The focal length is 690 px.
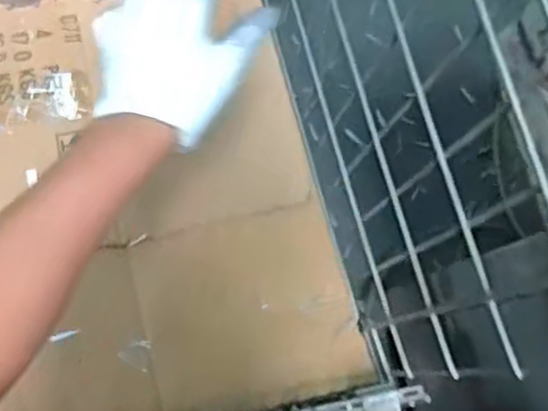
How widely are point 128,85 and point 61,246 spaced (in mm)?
133

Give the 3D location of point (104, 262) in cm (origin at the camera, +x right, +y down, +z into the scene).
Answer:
(-18.2, 6.1, 72.2)

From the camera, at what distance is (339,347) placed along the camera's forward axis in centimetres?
73.5

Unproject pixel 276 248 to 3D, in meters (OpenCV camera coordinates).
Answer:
(-0.001, 0.046, 0.756)

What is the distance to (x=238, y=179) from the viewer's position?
75.7 centimetres

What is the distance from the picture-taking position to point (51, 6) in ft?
2.519

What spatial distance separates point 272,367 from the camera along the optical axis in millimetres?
734

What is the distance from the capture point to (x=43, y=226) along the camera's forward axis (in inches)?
15.00

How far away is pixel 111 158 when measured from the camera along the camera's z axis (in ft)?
1.375

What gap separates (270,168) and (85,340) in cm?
26.9

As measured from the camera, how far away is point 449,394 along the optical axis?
86.5 centimetres

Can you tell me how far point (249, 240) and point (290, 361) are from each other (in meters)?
0.134

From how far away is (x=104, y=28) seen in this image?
0.481 metres

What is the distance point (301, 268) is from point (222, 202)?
0.359 feet

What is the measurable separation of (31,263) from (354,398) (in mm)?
374

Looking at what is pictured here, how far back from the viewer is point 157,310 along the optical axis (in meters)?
0.736

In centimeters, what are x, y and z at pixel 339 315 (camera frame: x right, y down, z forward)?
(6.4, 11.4, 74.2)

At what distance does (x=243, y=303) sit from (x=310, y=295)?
0.071 meters
